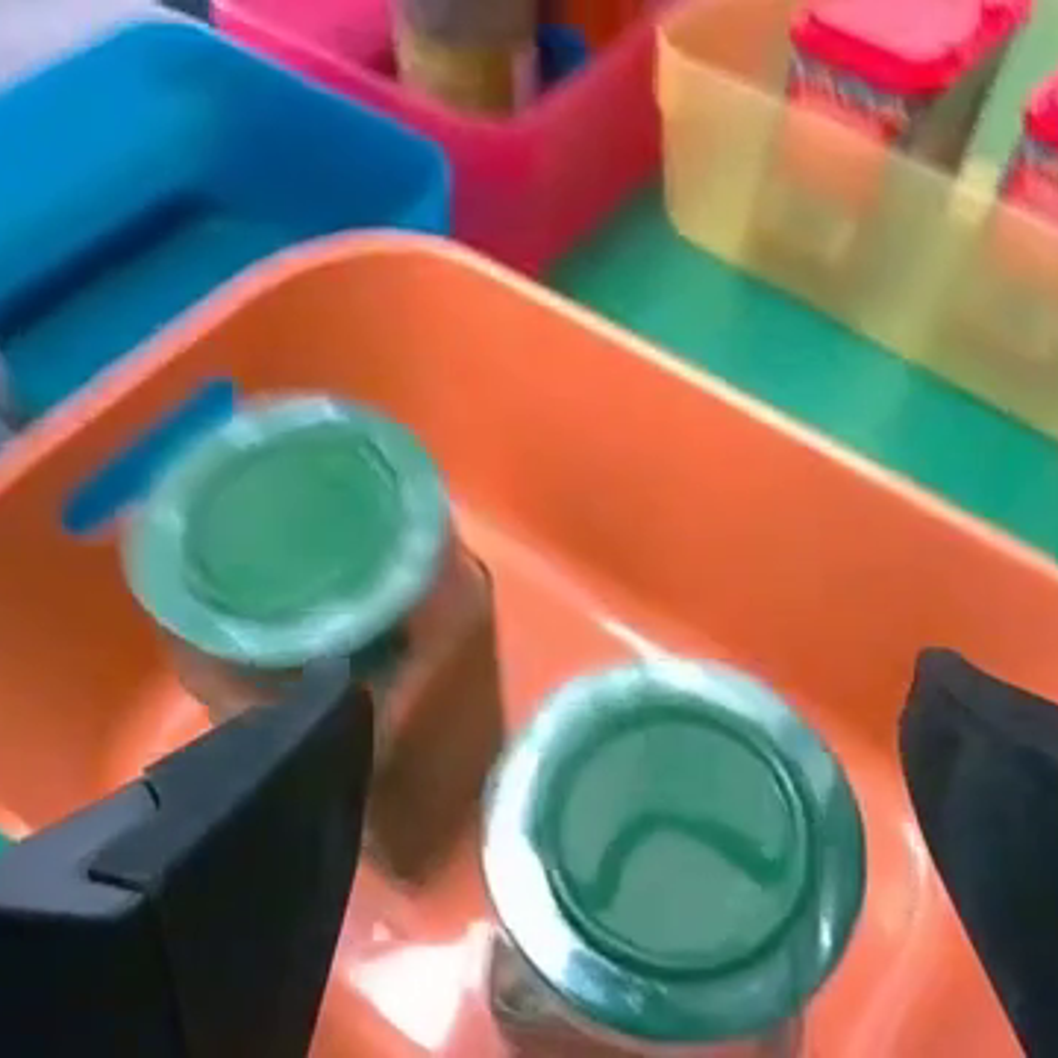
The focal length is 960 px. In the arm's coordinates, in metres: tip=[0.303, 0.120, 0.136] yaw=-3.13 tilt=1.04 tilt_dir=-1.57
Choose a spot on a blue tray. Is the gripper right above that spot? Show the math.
Blue tray: at (163, 160)
Spot straight below the gripper: (629, 733)
Offset right in the image ≈ -0.135 m
Offset up in the image ≈ 0.235 m
Image right, in the arm's axes = (cos(yaw), sin(yaw)) = (cos(-3.13), sin(-3.13)) = (-1.000, -0.012)
Image up, in the arm's axes = (-sin(yaw), cos(yaw)) = (0.012, -1.000)
Move = offset right · image right + offset up · image up = -0.135 · (-1.000, -0.012) + 0.235 · (0.012, -1.000) = (0.138, -0.233) m
Goal = tip + move = (0.303, 0.120) + (0.138, -0.233) = (0.441, -0.113) m
Length of the move = √(0.138² + (-0.233)²) = 0.271 m
Lined up (within 0.02 m)? 0.271 ≥ 0.02, so no
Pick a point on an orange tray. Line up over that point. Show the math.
Orange tray: at (677, 527)
Spot straight below the gripper: (629, 733)
Offset right in the image ≈ 0.021 m
Offset up in the image ≈ 0.086 m
Image right, in the arm's axes = (cos(yaw), sin(yaw)) = (cos(-3.13), sin(-3.13)) = (-1.000, -0.012)
Image up, in the arm's axes = (-sin(yaw), cos(yaw)) = (0.012, -1.000)
Move = offset right · image right + offset up · image up = 0.021 · (-1.000, -0.012) + 0.086 · (0.012, -1.000) = (-0.020, -0.086) m
Goal = tip + move = (0.303, 0.120) + (-0.020, -0.086) = (0.283, 0.034) m
Length of the move = √((-0.020)² + (-0.086)²) = 0.088 m
Lined up before moving (within 0.02 m)? 0.088 ≥ 0.02, so no
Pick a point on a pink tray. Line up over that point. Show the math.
Pink tray: at (553, 163)
Spot straight below the gripper: (629, 733)
Offset right in the image ≈ -0.009 m
Offset up in the image ≈ 0.214 m
Image right, in the arm's axes = (cos(yaw), sin(yaw)) = (cos(-3.13), sin(-3.13)) = (-1.000, -0.012)
Image up, in the arm's axes = (-sin(yaw), cos(yaw)) = (0.012, -1.000)
Move = offset right · image right + offset up · image up = -0.009 · (-1.000, -0.012) + 0.214 · (0.012, -1.000) = (0.012, -0.214) m
Goal = tip + move = (0.303, 0.120) + (0.012, -0.214) = (0.315, -0.094) m
Length of the move = √(0.012² + (-0.214)²) = 0.214 m
Lined up before moving (within 0.02 m)? 0.214 ≥ 0.02, so no
